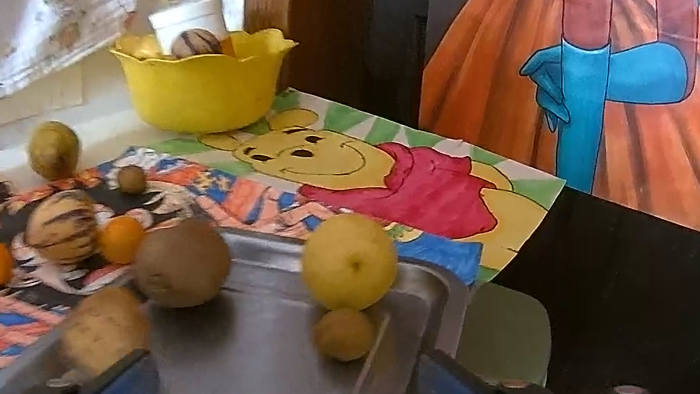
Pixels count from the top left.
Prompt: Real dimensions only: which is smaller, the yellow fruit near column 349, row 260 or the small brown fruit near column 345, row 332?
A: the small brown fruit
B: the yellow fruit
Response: A

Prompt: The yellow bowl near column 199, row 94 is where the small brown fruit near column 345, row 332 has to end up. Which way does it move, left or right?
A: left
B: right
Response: A

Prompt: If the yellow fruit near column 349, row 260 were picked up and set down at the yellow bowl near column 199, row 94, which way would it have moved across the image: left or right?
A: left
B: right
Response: A

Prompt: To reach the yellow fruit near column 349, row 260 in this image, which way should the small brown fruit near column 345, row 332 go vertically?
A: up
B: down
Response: A

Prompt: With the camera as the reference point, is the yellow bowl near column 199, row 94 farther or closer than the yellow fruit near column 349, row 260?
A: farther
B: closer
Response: A

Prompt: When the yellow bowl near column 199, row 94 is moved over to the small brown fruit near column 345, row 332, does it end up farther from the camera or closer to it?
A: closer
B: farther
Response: A

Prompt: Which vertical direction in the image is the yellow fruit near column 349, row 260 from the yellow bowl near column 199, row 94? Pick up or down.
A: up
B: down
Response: B

